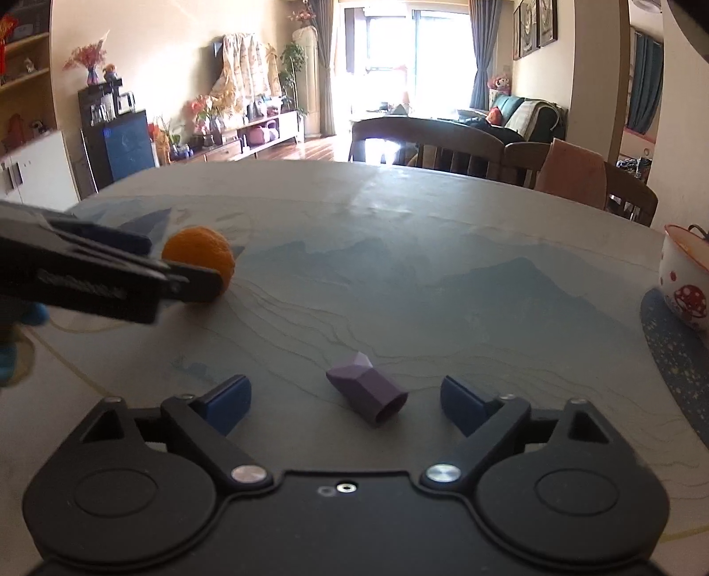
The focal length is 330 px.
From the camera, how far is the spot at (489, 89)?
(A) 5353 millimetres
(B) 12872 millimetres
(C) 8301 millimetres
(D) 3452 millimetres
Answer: (D)
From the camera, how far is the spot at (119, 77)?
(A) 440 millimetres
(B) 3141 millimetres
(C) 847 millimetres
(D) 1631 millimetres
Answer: (D)
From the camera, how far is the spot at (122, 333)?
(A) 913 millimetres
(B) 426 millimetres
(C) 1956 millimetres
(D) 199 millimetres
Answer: (D)
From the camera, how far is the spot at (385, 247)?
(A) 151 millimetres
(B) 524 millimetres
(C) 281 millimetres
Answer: (C)
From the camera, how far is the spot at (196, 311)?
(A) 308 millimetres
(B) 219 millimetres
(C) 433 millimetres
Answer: (B)
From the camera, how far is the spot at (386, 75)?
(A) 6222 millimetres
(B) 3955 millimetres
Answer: (B)
